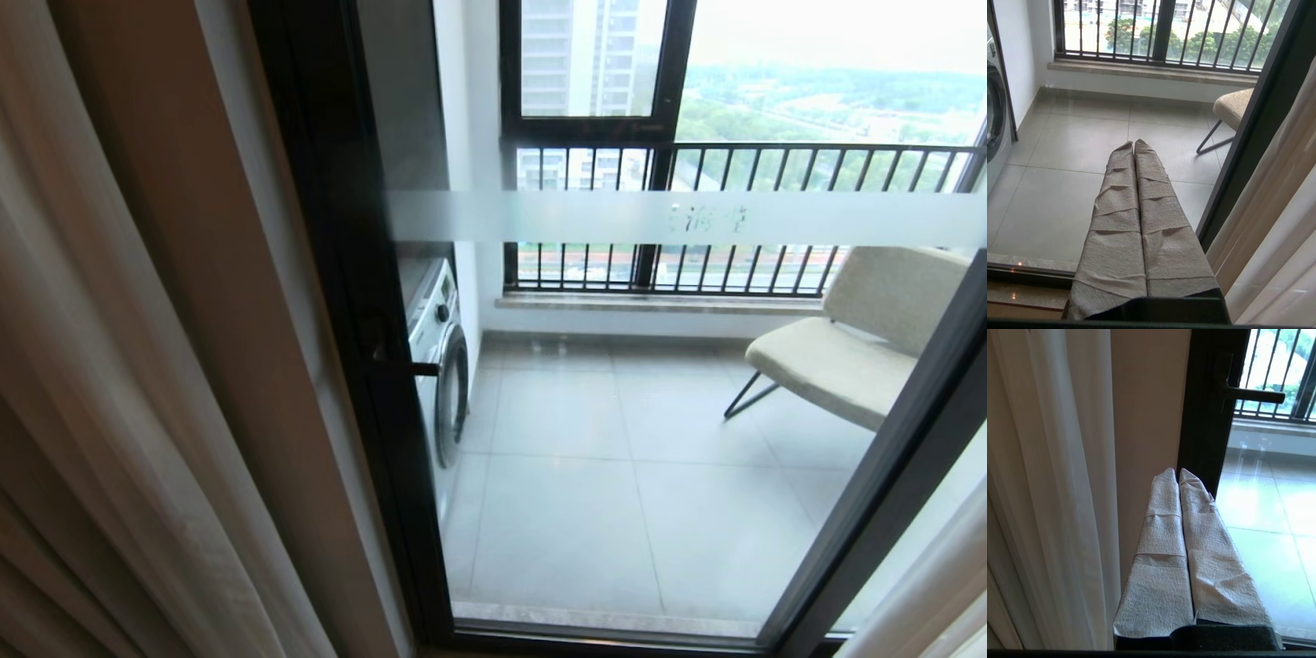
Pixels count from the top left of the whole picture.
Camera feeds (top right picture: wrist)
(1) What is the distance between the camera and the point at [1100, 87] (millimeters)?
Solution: 2167 millimeters.
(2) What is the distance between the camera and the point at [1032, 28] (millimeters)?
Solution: 1838 millimeters.
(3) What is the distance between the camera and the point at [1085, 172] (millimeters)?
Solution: 1652 millimeters.
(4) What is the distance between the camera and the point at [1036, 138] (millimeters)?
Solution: 1780 millimeters.
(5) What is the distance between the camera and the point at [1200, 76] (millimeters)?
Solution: 2173 millimeters.
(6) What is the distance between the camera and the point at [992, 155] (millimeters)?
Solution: 1336 millimeters.
